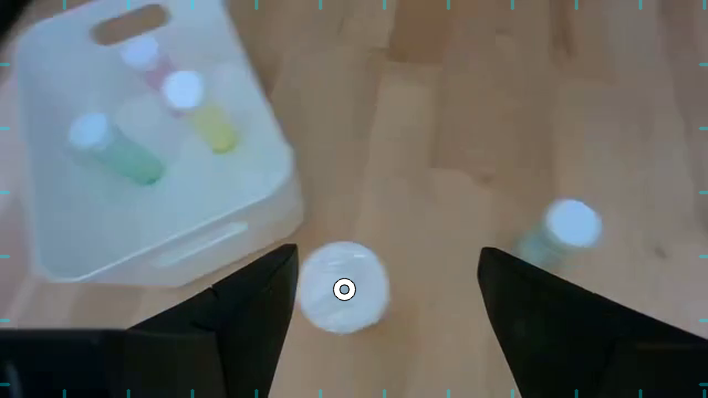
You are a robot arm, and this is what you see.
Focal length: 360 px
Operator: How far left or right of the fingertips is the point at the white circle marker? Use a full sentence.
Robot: The side offset from the fingertips to the point at the white circle marker works out to 17 mm left.
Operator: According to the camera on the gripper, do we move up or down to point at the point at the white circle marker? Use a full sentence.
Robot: As shown by the wrist cam, the gripper reaches the point at the white circle marker in aim by moving down.
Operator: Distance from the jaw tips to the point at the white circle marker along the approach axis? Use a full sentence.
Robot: The forward distance from the fingertips along the approach axis to the point at the white circle marker is 56 mm.
